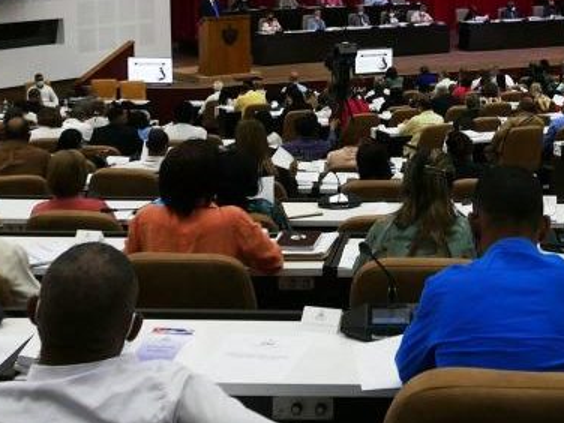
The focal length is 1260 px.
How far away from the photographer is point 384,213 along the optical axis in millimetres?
5391

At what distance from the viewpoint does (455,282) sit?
2636mm

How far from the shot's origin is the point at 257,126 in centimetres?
583

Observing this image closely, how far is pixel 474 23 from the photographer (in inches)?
750

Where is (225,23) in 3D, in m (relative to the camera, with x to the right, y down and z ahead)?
(-0.72, -2.43, 16.36)

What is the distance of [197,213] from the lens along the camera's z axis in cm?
432

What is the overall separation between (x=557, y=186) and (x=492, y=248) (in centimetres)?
611

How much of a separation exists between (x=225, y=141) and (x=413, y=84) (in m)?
6.47

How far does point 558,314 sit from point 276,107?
10377 mm

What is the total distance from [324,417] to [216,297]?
1.03 metres

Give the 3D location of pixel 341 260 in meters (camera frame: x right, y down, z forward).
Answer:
(0.21, 0.17, 4.47)

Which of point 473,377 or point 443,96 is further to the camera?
point 443,96

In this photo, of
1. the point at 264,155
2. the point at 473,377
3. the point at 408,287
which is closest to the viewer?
the point at 473,377

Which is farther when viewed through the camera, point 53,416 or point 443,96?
point 443,96

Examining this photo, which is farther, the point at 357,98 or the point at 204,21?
the point at 204,21

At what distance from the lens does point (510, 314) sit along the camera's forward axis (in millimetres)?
2539

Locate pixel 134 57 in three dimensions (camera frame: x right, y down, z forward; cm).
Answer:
(-194, -203, 1680)

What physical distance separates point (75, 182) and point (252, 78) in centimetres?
1047

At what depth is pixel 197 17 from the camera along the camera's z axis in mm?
19464

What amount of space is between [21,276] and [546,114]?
7.48 metres

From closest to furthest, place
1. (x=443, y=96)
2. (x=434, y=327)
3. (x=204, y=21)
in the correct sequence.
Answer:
(x=434, y=327) → (x=443, y=96) → (x=204, y=21)

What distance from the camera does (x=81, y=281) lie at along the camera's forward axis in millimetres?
2261

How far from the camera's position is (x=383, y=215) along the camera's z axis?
203 inches
